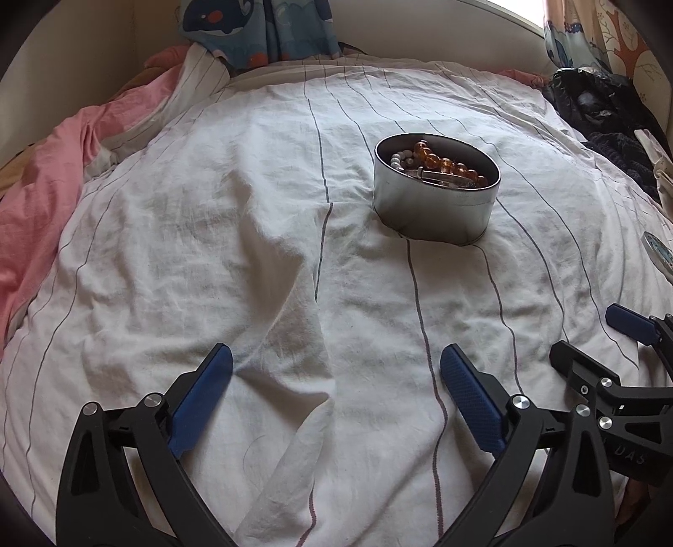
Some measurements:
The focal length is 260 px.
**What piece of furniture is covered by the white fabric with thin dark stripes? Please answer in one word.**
Bed

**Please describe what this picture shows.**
A gripper with blue pads is positioned over a bed covered with a white striped sheet, on which stands a round silver tin holding beaded items, with pink fabric to the left and patterned curtains in the background.

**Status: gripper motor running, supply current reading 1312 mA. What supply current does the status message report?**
1312 mA

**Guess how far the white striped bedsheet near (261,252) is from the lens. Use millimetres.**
131

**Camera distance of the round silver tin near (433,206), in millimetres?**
150

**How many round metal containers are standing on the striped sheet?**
One container

